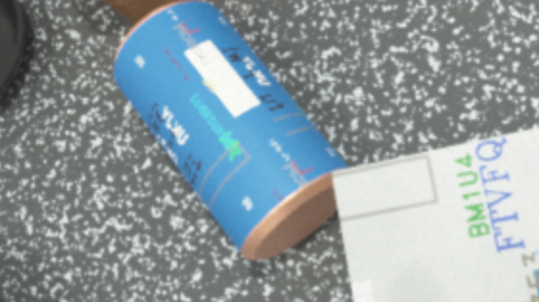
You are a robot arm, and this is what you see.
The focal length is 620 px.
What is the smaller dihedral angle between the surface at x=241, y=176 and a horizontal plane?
9 deg

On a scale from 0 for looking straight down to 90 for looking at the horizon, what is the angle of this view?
22 deg

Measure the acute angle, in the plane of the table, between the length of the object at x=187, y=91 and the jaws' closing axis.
51 deg

